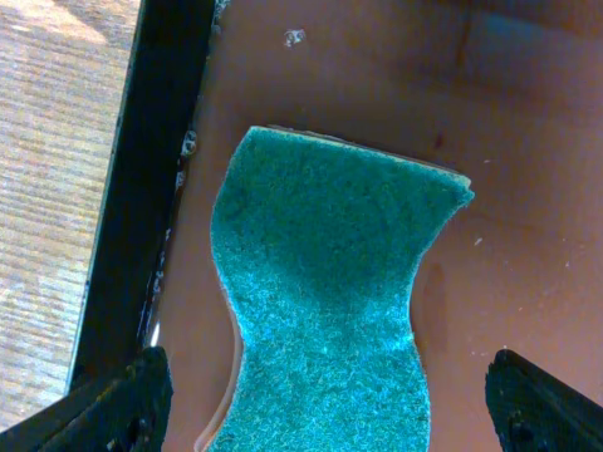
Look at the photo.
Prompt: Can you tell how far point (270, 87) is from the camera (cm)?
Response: 13.8 cm

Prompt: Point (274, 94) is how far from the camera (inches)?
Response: 5.5 in

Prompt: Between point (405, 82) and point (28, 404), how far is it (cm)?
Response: 18.8 cm

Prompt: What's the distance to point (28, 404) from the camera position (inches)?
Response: 6.6 in

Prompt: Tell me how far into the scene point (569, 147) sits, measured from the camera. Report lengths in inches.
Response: 5.1 in

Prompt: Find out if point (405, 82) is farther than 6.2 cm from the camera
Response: yes

